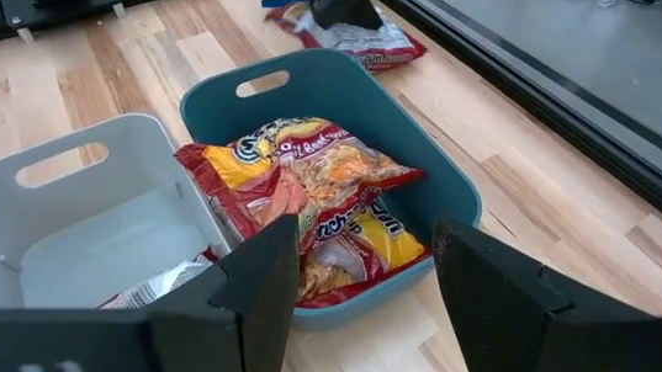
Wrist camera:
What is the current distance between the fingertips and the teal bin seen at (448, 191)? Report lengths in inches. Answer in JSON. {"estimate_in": 7.2}
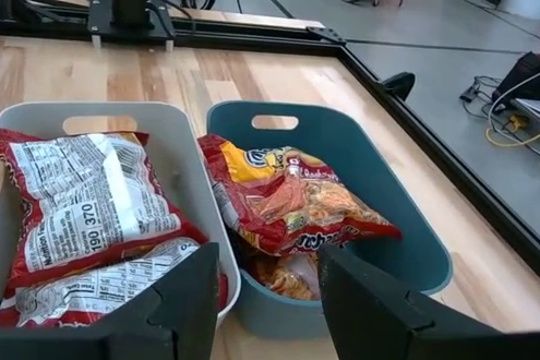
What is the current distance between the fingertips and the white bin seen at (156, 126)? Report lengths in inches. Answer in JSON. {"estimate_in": 9.4}
